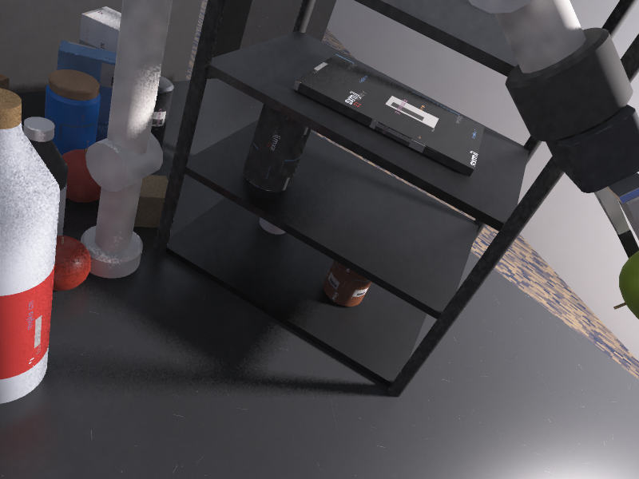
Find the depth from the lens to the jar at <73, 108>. around 75.3 centimetres
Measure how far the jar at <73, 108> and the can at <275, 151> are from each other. around 31.5 centimetres
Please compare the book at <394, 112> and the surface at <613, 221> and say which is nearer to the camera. the surface at <613, 221>
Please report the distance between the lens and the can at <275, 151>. around 66.1 centimetres
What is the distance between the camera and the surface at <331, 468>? around 59.7 centimetres
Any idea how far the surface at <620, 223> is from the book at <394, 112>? around 29.4 centimetres
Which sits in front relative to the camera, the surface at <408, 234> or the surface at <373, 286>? the surface at <408, 234>
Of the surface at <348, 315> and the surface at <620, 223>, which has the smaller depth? the surface at <620, 223>
